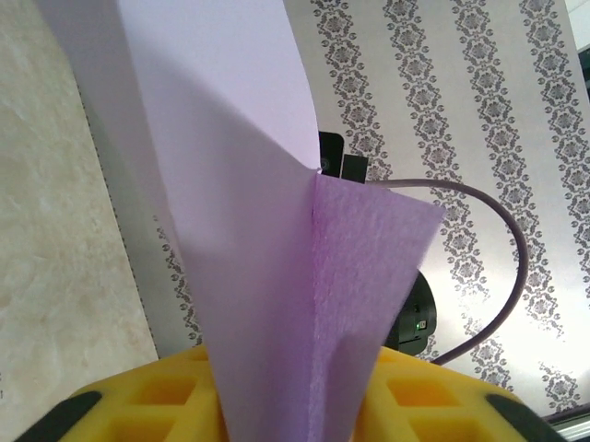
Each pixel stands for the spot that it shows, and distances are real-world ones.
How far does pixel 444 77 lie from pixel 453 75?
0.017 m

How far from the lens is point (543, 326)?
745 millimetres

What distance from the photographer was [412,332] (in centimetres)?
27.2

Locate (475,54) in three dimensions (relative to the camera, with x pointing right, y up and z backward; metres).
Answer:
(0.367, 0.334, -0.706)

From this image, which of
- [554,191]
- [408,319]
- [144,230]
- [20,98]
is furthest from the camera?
[554,191]

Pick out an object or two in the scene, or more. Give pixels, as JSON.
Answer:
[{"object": "paper", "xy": [240, 184]}, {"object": "purple cable", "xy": [524, 259]}]

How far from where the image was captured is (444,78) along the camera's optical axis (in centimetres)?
70.6

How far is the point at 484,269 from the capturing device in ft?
2.423

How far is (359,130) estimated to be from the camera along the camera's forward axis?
70.4 cm

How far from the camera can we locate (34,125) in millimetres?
444

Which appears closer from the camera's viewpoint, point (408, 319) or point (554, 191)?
point (408, 319)

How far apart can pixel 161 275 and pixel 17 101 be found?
36.9 cm

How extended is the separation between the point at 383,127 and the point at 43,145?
0.561 m

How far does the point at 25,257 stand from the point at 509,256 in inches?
32.05

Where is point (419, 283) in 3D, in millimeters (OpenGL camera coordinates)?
(100, -45, -276)

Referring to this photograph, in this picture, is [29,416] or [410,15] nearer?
[29,416]

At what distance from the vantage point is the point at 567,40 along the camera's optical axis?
715mm

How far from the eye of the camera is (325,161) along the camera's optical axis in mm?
228
